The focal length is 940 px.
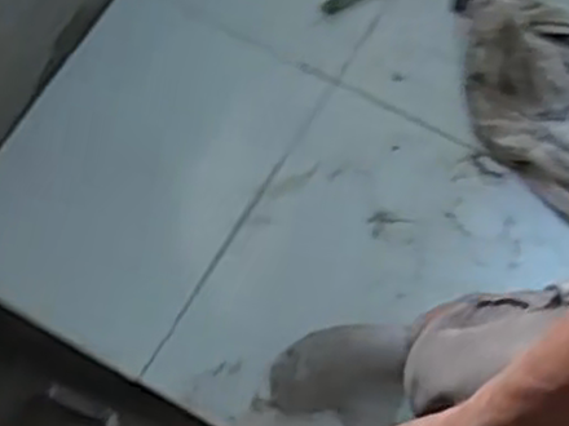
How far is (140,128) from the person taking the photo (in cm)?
136.9

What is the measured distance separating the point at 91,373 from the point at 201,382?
13.7 cm

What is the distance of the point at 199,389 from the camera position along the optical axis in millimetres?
1165

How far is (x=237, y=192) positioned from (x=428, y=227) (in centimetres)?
27.4

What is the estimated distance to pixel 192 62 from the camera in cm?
140.3

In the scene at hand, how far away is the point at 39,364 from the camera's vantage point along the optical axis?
1188 millimetres

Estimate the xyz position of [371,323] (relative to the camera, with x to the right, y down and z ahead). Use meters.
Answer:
(0.112, 0.141, 1.195)

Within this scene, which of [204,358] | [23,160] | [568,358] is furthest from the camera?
[23,160]

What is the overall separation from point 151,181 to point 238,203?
128 millimetres

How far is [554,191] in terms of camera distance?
123.9cm

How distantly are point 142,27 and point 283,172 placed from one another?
1.122 feet

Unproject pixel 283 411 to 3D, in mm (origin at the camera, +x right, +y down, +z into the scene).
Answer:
(-1, 244, 1149)

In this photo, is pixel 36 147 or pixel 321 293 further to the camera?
pixel 36 147

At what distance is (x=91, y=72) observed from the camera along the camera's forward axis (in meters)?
1.39

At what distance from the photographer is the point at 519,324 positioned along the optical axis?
2.215ft

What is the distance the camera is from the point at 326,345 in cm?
115.2

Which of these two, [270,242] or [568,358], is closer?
[568,358]

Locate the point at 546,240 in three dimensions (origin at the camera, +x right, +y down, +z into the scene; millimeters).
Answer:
(344, 37, 1226)

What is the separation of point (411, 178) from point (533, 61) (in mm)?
252

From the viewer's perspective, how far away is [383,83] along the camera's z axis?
1353 millimetres

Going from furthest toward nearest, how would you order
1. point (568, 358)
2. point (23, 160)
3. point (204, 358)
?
point (23, 160) → point (204, 358) → point (568, 358)

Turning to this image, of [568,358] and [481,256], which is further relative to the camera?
[481,256]

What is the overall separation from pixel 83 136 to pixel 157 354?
14.33 inches
